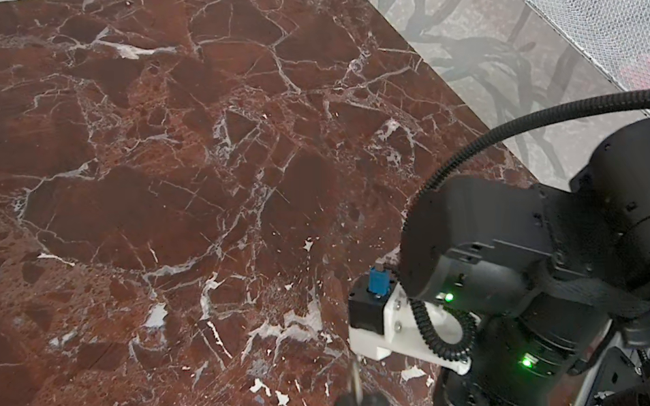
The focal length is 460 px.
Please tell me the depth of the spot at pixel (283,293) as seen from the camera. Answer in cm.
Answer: The depth is 45.7 centimetres.
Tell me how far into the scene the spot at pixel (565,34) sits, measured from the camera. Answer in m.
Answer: Roughly 0.546 metres from the viewpoint.
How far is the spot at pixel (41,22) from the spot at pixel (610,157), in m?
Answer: Estimated: 0.561 metres.
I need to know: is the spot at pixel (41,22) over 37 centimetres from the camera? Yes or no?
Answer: Yes
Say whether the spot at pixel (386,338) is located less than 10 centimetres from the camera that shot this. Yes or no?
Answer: No
